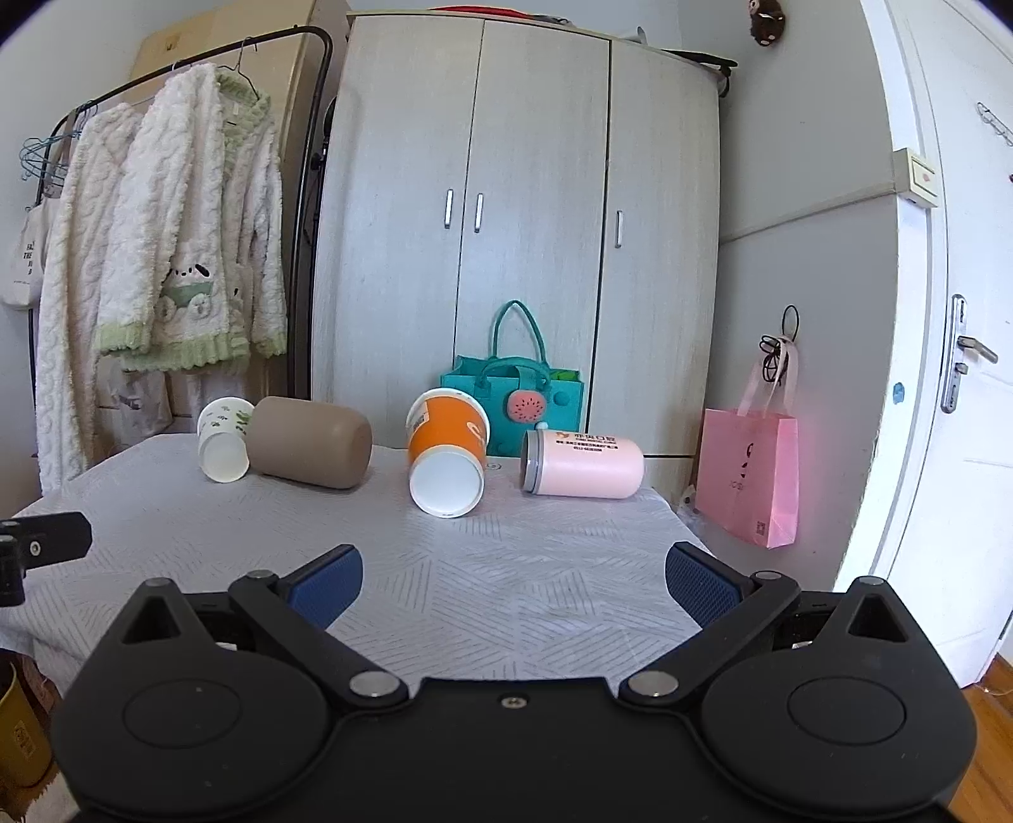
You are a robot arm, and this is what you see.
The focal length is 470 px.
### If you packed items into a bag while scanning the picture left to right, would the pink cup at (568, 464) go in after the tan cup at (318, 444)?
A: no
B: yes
B

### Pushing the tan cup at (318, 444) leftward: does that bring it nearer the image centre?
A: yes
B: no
B

